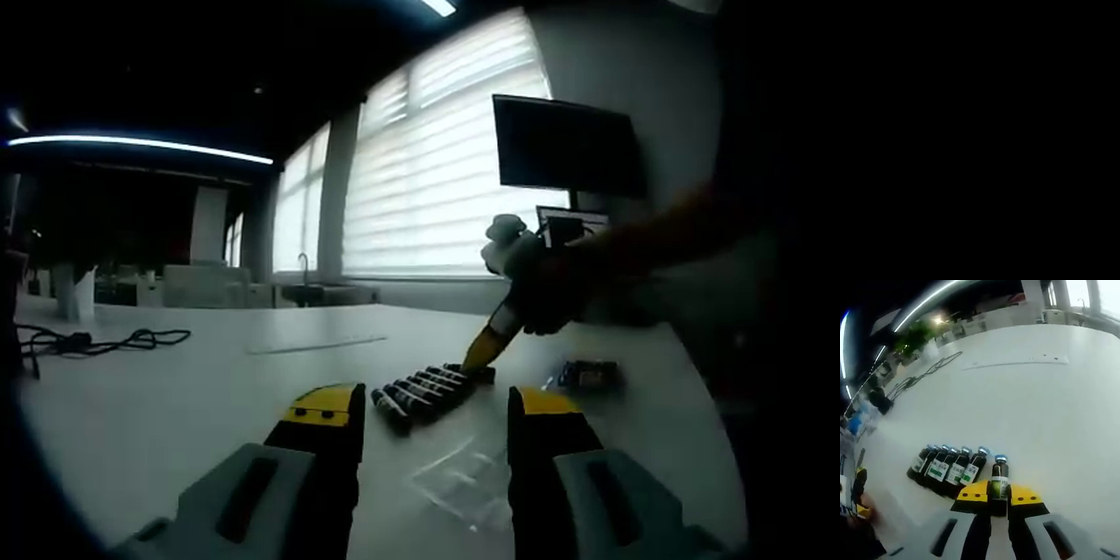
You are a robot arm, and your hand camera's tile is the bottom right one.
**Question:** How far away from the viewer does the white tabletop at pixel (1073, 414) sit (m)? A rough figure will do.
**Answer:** 0.14 m

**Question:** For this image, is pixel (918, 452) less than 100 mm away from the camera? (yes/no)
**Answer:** no

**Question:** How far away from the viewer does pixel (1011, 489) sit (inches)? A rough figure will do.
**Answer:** 4 in

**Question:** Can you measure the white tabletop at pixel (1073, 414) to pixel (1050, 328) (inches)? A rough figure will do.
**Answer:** 24 in

